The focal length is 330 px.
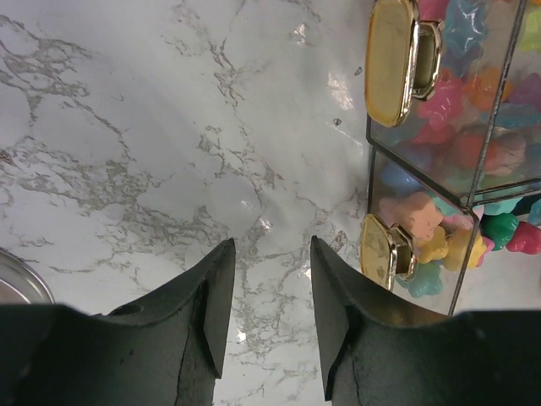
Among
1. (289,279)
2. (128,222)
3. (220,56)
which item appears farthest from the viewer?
(289,279)

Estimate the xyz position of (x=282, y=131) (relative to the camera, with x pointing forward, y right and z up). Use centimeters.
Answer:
(14.6, 0.3, 3.2)

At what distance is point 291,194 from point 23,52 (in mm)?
116

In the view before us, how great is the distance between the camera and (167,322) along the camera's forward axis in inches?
2.41

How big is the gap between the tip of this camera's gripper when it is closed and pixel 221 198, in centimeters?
3.2

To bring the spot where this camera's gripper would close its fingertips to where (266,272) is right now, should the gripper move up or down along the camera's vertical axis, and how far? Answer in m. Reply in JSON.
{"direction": "down", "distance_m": 0.019}

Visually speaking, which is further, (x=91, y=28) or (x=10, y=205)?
(x=10, y=205)

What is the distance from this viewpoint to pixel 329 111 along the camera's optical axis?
0.147 metres

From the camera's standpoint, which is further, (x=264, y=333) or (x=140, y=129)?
(x=264, y=333)

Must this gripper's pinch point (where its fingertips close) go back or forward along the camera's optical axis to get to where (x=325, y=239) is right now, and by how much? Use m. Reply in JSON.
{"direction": "forward", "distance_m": 0.031}

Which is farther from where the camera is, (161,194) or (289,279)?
(289,279)

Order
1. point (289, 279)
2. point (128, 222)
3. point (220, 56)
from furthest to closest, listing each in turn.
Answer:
1. point (289, 279)
2. point (128, 222)
3. point (220, 56)

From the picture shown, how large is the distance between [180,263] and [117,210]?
0.040 m

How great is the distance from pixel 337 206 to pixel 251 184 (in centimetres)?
4.8

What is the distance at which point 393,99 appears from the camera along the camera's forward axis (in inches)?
3.83

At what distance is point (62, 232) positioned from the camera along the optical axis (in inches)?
5.67

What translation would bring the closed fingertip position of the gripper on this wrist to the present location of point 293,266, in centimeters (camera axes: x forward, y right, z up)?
(3.5, 1.2, -1.6)

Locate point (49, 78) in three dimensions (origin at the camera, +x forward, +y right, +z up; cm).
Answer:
(11.7, -8.1, 4.5)

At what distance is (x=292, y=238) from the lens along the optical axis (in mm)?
175

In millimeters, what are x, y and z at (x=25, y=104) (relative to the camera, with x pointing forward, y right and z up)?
(119, -91, 36)

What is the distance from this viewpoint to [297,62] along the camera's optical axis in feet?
0.441

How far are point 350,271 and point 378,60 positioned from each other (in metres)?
0.065

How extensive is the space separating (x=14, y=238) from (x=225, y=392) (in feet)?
0.519

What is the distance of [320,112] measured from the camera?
0.481ft

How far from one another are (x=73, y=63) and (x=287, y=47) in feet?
0.260

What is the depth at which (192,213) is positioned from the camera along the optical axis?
155 millimetres

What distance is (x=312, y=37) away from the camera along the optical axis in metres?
0.131
